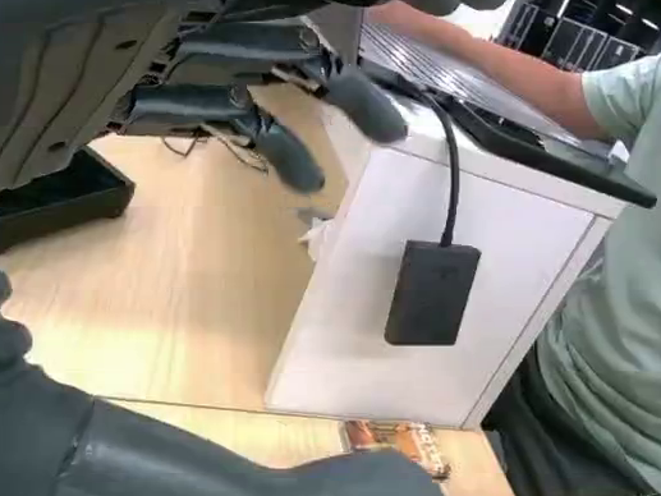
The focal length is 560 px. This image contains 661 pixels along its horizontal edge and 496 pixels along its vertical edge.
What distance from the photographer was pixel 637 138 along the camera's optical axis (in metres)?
0.66

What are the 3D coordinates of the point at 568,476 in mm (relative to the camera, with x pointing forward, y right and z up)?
(586, 262, -251)

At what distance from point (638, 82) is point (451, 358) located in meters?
0.48

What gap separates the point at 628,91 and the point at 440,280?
20.09 inches

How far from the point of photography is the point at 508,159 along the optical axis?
35.1 centimetres

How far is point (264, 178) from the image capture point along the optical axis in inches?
31.75

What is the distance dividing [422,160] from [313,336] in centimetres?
15.0

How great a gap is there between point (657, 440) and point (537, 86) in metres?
0.46

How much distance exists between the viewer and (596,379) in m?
0.61

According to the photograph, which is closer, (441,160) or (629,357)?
(441,160)

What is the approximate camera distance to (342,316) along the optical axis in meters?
0.40

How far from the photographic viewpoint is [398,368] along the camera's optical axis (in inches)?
17.10

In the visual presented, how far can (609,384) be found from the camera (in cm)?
59.7

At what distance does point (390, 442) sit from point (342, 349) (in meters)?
0.09

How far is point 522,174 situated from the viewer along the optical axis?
0.36 m

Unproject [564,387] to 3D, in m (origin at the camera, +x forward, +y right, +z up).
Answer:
(0.638, 0.279, -0.167)

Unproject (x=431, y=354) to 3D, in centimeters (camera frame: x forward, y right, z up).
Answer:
(43.3, 8.0, -8.4)

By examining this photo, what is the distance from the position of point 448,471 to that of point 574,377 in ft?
0.90

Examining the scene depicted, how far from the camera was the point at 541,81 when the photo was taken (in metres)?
0.73

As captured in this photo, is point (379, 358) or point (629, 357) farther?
point (629, 357)
